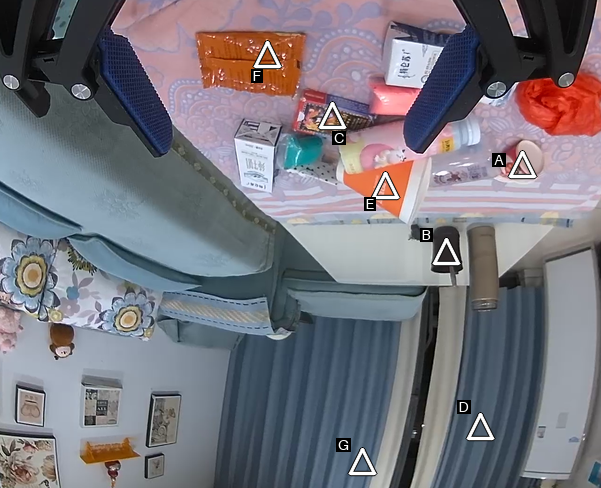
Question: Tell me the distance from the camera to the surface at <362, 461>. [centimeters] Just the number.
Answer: 188.0

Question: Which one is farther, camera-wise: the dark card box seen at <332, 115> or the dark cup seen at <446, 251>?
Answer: dark cup

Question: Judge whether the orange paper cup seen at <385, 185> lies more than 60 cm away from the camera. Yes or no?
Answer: no

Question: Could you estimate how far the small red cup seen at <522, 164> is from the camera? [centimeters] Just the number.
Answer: 28.7

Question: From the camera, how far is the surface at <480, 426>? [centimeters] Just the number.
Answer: 165.2

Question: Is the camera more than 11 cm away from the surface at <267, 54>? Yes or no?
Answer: yes

